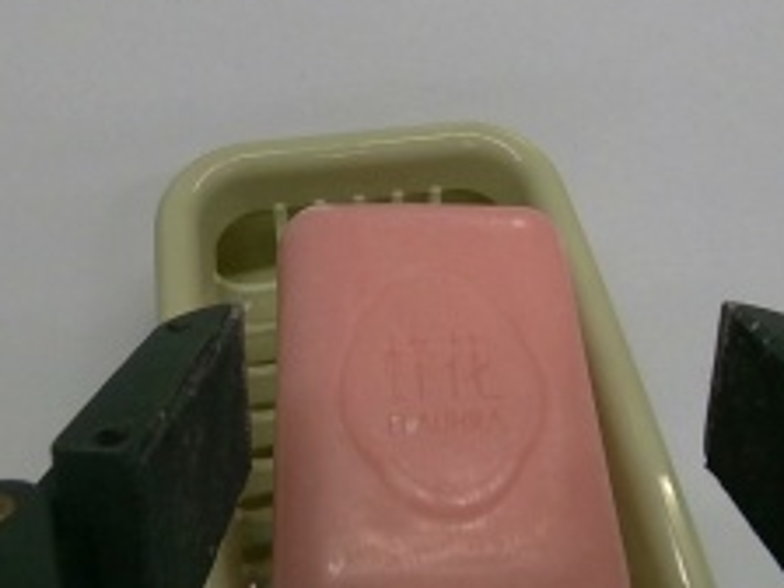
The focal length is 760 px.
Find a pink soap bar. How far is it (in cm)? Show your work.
Position in the image: (446, 533)
Opposite edges: (278, 437), (600, 437)
Size in the image = 600 − 278 = 322 px
Physical size ≈ 5.1 cm
Distance from the camera = focal length × physical size / size in the image = 760 × 5.1 / 322 = 12.0 cm
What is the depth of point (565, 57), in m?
0.230
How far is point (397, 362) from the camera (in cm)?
12.3
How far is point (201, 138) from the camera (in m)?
0.205
